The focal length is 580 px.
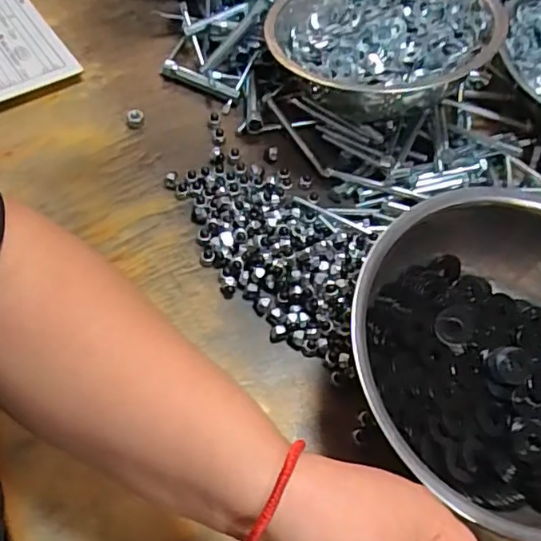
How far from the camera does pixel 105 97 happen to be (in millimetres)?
616

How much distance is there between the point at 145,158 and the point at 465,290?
1.059 ft

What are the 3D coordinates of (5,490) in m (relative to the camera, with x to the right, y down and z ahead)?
(-0.194, 0.161, 0.394)

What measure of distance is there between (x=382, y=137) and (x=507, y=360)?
0.25m

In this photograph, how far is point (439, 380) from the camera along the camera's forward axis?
46.4 centimetres

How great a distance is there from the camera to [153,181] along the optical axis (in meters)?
0.57

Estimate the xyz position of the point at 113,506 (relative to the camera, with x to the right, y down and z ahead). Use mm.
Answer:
(-114, 172, 396)

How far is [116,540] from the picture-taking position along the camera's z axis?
15.22 inches

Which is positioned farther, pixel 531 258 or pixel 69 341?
pixel 531 258

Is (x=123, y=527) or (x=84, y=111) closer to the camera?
(x=123, y=527)

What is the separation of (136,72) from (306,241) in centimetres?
28.1

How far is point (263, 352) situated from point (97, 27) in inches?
17.23

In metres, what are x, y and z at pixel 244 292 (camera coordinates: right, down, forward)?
(-0.025, 0.022, 0.503)

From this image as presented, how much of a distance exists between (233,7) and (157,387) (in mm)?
508

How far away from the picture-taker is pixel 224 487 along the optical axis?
0.835 feet

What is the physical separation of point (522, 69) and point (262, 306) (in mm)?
372

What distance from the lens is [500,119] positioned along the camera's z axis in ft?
2.17

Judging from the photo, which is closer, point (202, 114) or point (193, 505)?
point (193, 505)

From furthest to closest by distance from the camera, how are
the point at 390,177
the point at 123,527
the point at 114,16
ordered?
the point at 114,16, the point at 390,177, the point at 123,527

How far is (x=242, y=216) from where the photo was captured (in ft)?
1.72

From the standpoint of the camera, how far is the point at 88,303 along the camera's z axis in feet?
0.96

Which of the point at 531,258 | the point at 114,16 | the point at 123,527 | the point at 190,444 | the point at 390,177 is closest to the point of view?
the point at 190,444

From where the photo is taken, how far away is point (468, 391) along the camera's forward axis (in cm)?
47.5
